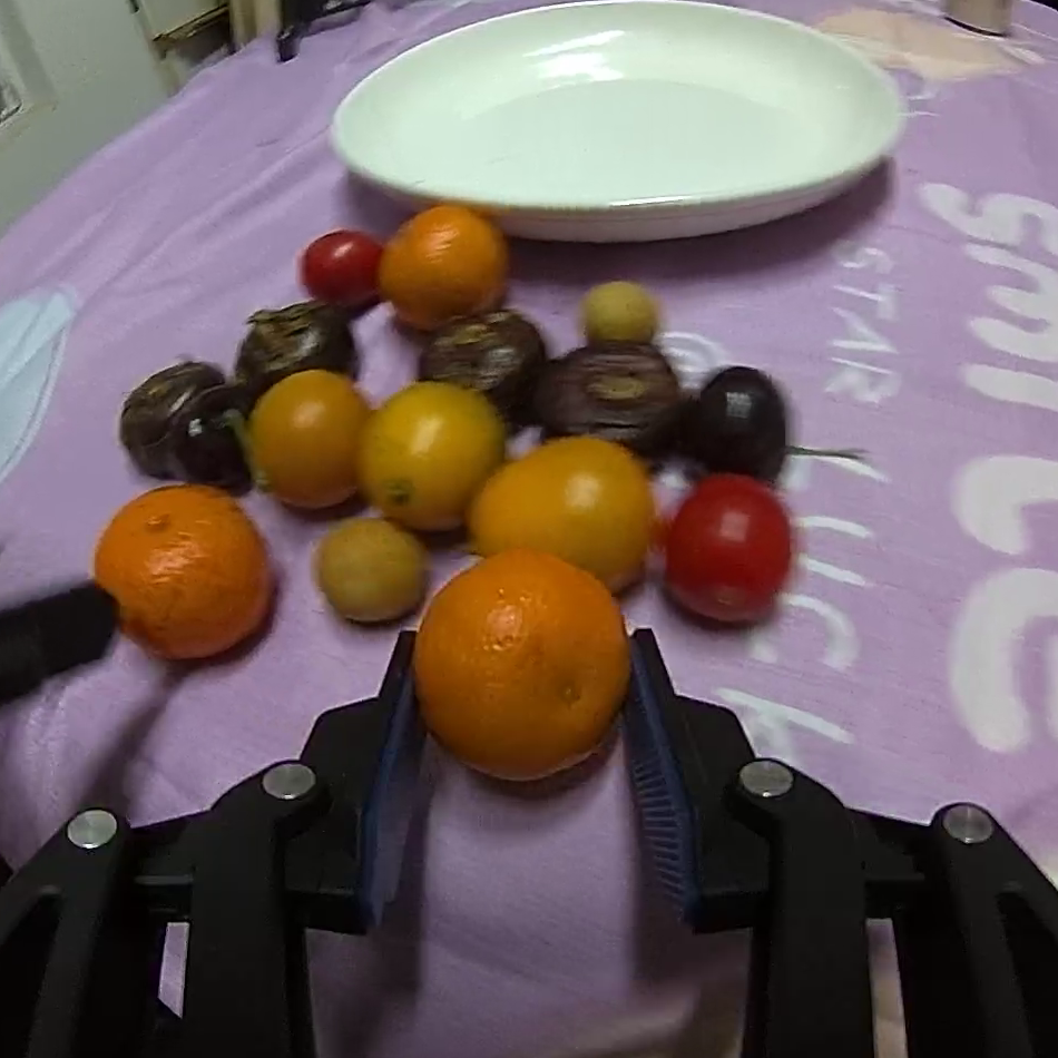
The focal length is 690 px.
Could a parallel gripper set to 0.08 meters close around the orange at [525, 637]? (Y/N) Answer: Y.
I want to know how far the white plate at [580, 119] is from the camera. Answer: 0.29 meters.
